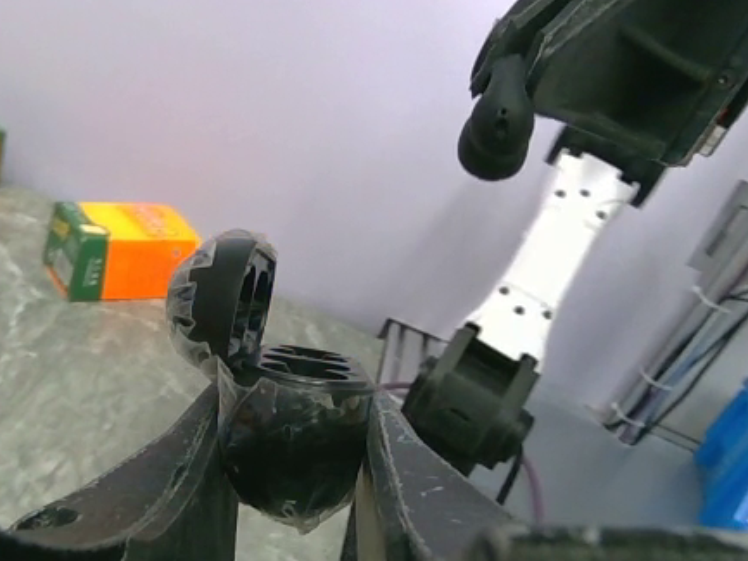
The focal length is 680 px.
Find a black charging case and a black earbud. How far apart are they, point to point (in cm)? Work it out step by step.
Black charging case: at (285, 447), depth ≈ 10.7 cm
Black earbud: at (494, 135), depth ≈ 14.0 cm
Difference across the image ≈ 7.1 cm
Depth difference = 14.0 − 10.7 = 3.3 cm
Straight-line distance = √(difference across the image² + depth difference²) = √(7.1² + 3.3²) = 7.8 cm
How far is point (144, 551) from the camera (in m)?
0.068
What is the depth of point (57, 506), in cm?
8.3
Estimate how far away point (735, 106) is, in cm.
19.3
